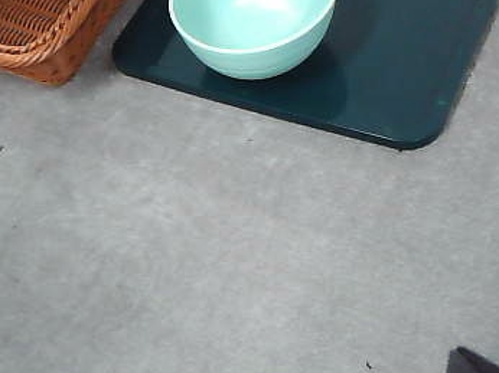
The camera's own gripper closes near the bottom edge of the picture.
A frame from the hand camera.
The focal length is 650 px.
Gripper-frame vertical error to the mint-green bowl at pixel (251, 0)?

The gripper should go 0.044 m up.

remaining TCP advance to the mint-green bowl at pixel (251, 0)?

Approximately 0.426 m.

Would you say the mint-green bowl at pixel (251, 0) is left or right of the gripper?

Right, that's it.

